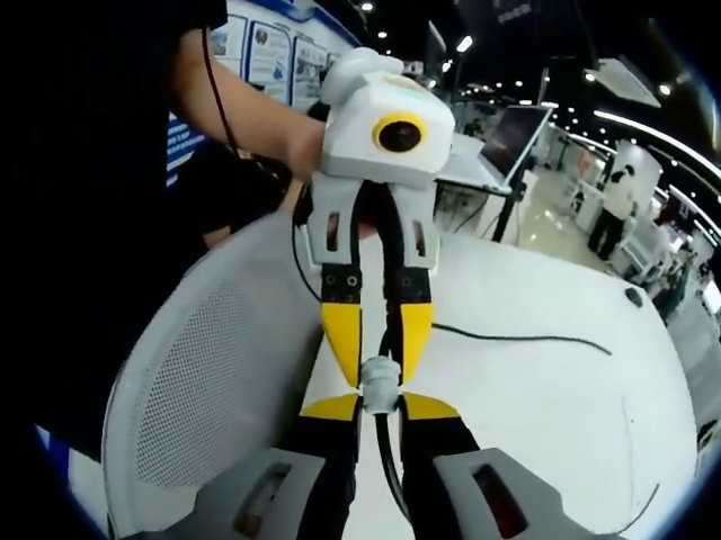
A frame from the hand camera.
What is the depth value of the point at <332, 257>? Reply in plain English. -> Approximately 130 millimeters.
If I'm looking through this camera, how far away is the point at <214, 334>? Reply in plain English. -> Depth: 213 millimeters.
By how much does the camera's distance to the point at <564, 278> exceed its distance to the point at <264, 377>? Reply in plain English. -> Estimated 225 millimeters.
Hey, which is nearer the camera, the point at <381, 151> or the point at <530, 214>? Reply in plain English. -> The point at <381, 151> is in front.
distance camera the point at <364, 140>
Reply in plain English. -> I'd say 109 millimeters.
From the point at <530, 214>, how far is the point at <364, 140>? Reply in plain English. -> Straight line: 3640 millimeters.
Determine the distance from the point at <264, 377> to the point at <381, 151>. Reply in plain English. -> Estimated: 273 millimeters.
